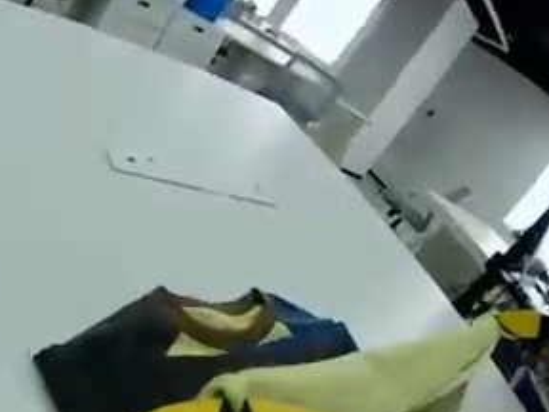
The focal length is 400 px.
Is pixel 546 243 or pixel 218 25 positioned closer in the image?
pixel 546 243

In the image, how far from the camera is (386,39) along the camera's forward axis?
175.11 inches

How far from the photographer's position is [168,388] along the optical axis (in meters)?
0.257

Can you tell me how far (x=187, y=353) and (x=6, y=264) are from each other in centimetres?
15.9

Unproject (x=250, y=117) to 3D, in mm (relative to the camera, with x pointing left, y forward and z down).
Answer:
(57, 983, -220)

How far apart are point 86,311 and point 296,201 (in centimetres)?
49.2

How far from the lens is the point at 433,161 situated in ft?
16.909

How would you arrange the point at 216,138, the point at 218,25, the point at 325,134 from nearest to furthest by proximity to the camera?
the point at 216,138
the point at 218,25
the point at 325,134

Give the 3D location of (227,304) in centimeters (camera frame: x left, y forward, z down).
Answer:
(4.4, 37.9, 9.4)

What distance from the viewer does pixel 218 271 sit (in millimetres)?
420

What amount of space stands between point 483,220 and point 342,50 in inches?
120.18

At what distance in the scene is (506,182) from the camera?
4.540 m

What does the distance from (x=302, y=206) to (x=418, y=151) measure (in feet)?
16.493

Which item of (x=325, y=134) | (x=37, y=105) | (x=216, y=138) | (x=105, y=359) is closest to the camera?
(x=105, y=359)

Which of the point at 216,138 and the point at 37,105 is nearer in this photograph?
the point at 37,105

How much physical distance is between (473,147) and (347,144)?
198.9 cm

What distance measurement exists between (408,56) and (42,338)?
4.704m

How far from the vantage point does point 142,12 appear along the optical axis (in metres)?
2.086

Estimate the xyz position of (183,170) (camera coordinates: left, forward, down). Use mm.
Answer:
(125, 548, -50)

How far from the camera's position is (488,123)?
475.2cm

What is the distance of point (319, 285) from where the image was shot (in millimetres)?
537

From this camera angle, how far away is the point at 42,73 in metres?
0.517

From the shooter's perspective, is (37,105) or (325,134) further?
(325,134)
